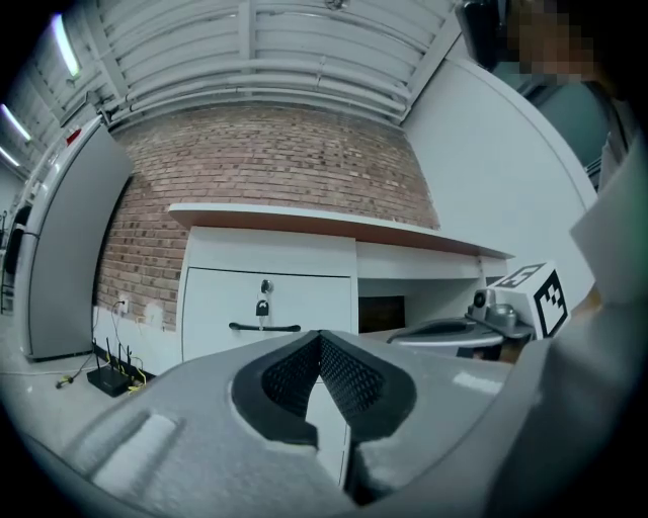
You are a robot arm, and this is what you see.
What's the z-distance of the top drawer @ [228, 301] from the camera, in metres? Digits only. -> 0.231
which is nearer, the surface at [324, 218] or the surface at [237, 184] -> surface at [324, 218]
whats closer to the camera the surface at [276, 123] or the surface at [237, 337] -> surface at [237, 337]
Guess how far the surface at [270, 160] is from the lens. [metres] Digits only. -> 0.966
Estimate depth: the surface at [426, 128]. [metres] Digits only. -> 1.174
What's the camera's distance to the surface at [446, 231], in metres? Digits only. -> 1.102
